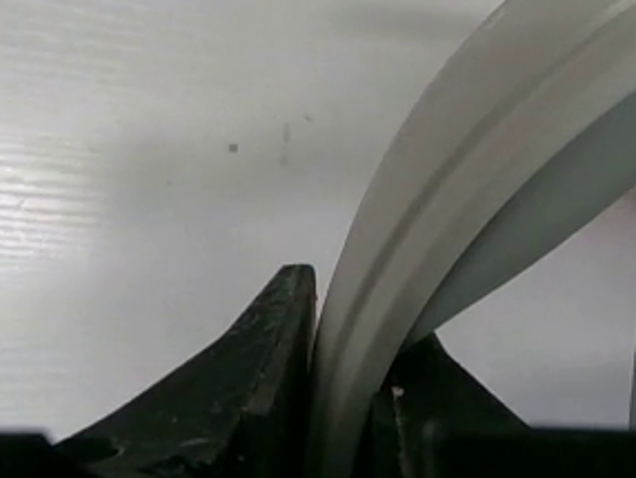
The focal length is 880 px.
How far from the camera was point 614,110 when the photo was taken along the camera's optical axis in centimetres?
9.2

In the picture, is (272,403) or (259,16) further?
(259,16)

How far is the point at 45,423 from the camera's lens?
1.076 ft

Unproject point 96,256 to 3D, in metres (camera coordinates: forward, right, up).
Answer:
(0.329, -0.081, -0.006)

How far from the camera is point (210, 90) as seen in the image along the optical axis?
336 millimetres

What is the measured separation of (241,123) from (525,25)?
0.250m

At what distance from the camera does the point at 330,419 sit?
102 millimetres

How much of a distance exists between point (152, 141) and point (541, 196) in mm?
253

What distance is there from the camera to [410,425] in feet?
0.270

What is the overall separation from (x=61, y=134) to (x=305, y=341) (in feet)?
0.753

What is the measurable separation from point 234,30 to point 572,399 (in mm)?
209

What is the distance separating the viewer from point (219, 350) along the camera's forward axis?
0.360 ft

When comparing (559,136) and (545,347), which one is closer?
(559,136)

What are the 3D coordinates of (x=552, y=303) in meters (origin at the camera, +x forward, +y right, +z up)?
(0.370, 0.101, -0.028)

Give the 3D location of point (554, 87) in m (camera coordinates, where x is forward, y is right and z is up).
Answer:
(0.087, 0.024, 0.015)

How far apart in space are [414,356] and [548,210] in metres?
0.023

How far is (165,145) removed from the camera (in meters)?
0.333

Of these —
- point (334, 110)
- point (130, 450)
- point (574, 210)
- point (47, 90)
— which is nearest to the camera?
point (130, 450)

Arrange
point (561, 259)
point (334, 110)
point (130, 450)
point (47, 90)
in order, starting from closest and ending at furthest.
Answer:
1. point (130, 450)
2. point (47, 90)
3. point (334, 110)
4. point (561, 259)

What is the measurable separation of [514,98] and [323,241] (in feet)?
0.848

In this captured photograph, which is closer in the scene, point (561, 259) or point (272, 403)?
point (272, 403)

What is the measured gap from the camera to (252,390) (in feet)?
0.311

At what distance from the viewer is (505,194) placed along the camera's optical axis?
3.54 inches
